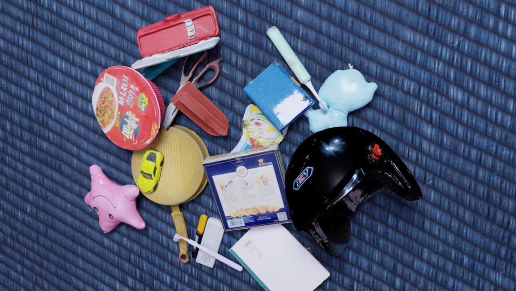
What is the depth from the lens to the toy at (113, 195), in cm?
93.9
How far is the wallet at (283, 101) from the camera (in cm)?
82.8
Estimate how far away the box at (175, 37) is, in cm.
84.4
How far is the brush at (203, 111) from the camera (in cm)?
84.6
